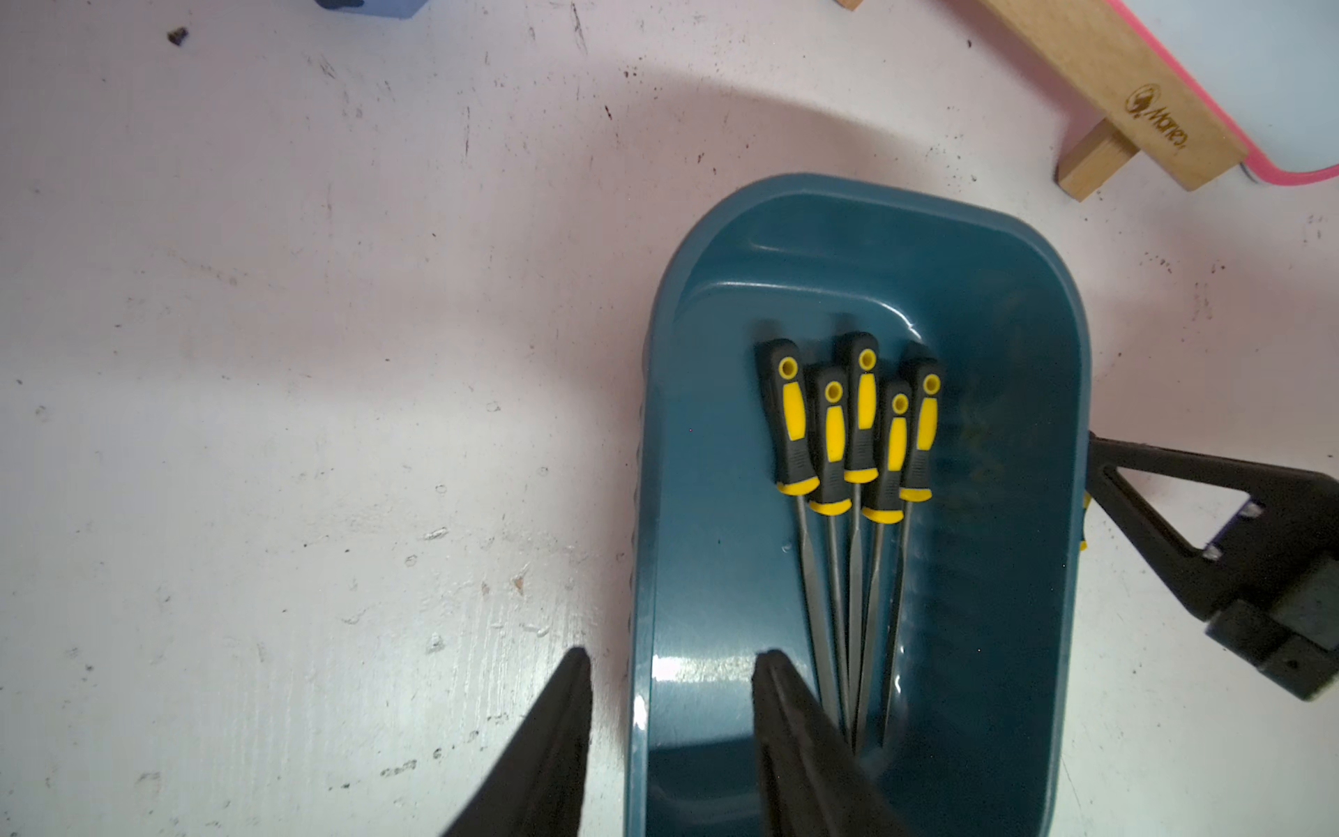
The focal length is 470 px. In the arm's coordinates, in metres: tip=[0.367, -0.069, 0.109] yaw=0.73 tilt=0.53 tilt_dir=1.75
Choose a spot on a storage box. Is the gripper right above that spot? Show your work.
Storage box: pixel (1004, 507)
Where the gripper would land: (601, 545)
Error right in the image ≈ 0.155 m
Error up in the image ≈ 0.011 m
Image right, in the arm's axes = (cos(yaw), sin(yaw)) = (cos(0.73), sin(0.73)) = (0.745, 0.667)
Image up, in the arm's axes = (-sin(yaw), cos(yaw)) = (-0.667, 0.745)
Move = error right × image right + error up × image up = 0.155 × (0.745, 0.667) + 0.011 × (-0.667, 0.745) = (0.108, 0.112) m
New position = tip + move = (0.367, -0.069) + (0.108, 0.112) = (0.475, 0.043) m
Length of the move = √(0.108² + 0.112²) = 0.156 m
Lined up (within 0.02 m)? 0.156 ≥ 0.02, so no
